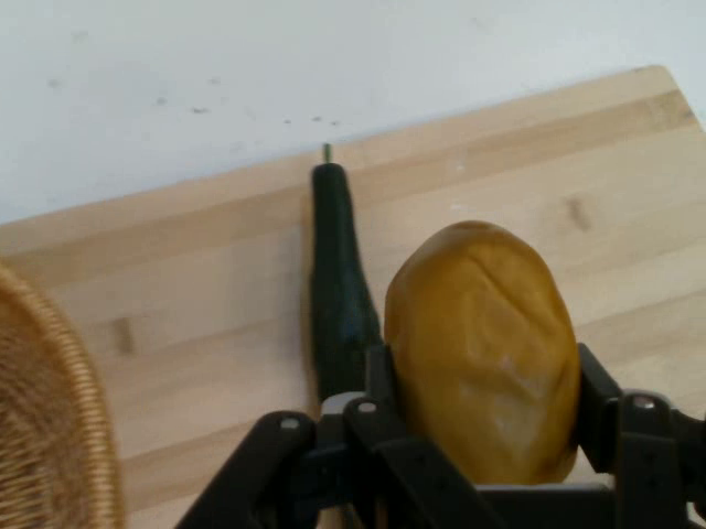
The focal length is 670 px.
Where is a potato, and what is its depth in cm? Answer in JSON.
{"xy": [482, 347], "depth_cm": 15.4}
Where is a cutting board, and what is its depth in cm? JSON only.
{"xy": [222, 321], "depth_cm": 34.1}
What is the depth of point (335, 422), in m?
0.141
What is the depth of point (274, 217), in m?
0.365
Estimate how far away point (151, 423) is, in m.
0.322
